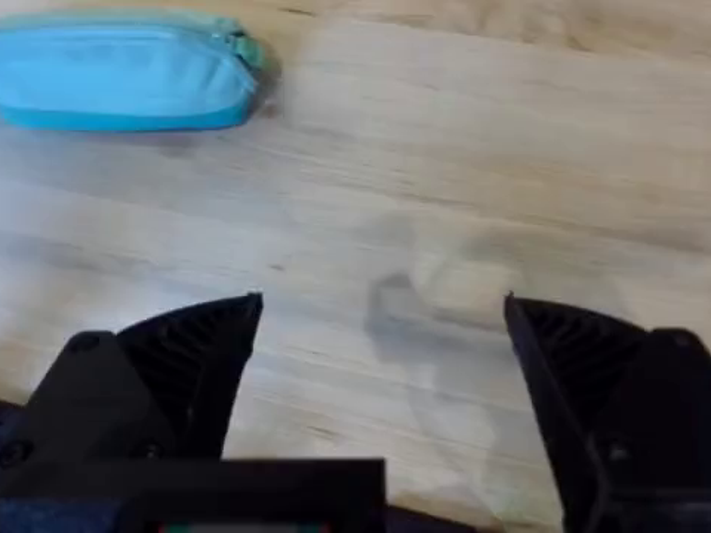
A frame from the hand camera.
How much distance separates the camera from point column 653, row 25?
=> 396 mm
For this image, determine the depth of the bag at column 105, row 74.
=> 398 mm
Point column 480, row 475 vs point column 132, row 27: is the first one farther from the camera?
=> Yep
Need depth of point column 442, row 345 from the camera.
=> 431 mm
In this picture, how far from the camera is point column 510, row 39?
=> 415 mm
